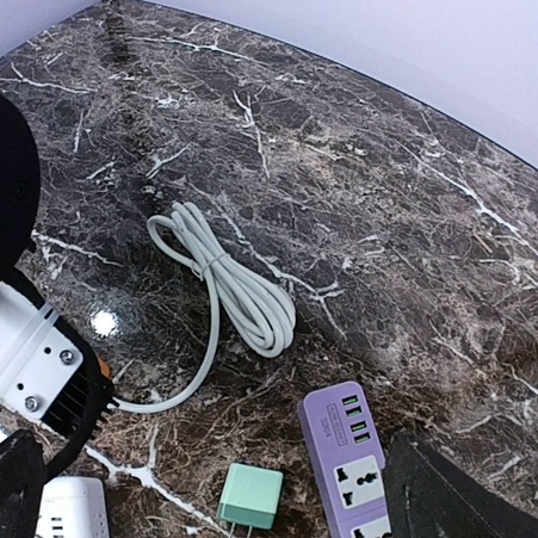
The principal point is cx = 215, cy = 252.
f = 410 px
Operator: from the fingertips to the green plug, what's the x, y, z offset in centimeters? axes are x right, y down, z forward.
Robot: 2.5, 12.1, 16.2
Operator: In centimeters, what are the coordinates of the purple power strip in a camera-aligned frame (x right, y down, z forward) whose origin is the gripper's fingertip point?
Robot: 10.1, 8.8, 17.5
